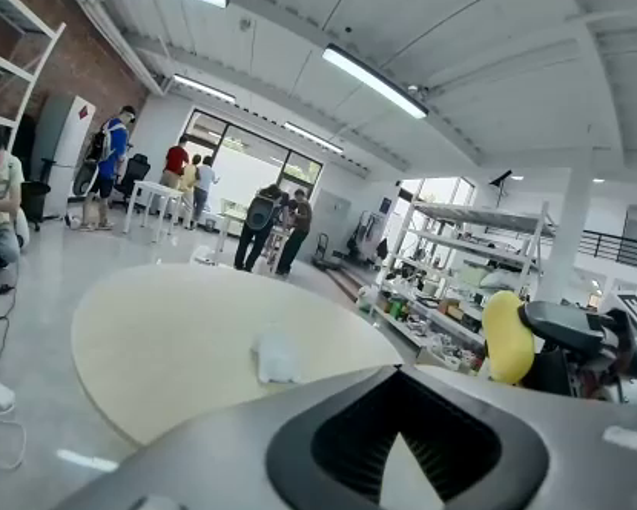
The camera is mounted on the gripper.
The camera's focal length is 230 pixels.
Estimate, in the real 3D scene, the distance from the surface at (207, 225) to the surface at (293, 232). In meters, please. 2.70 m
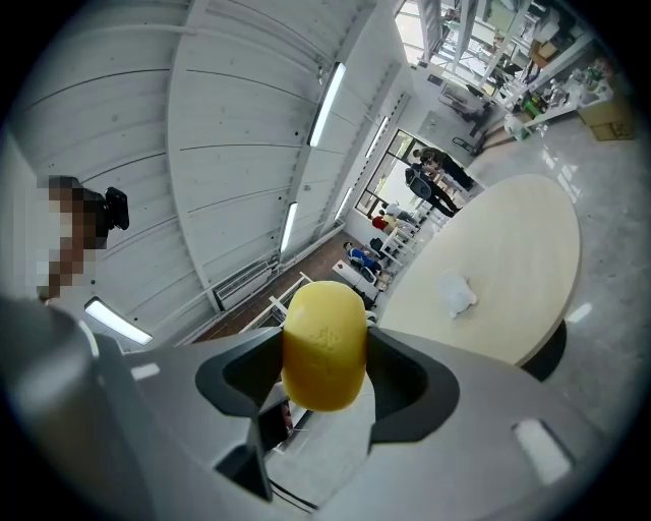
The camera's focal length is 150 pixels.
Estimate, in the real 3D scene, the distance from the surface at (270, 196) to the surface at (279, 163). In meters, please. 0.62 m
